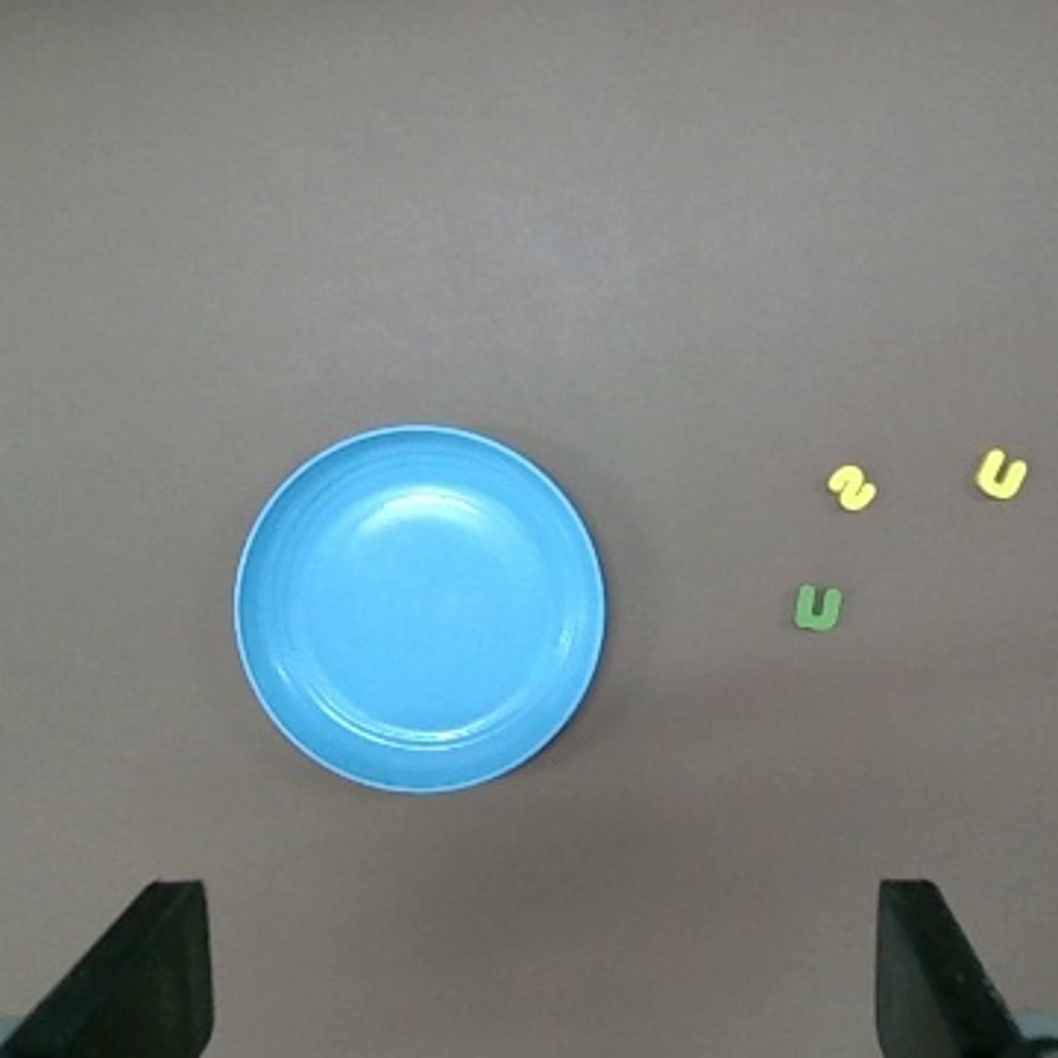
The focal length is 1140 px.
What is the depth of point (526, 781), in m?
0.64
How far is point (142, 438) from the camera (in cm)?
62.6
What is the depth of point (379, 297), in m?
0.62
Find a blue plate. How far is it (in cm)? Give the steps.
Location: (420, 608)
Endpoints: (235, 609), (605, 609)
Size in the image = 605 - 235 = 370 px
Real size ≈ 19.9 cm
Distance = focal length × real size / size in the image = 1140 × 19.9 / 370 = 61.3 cm
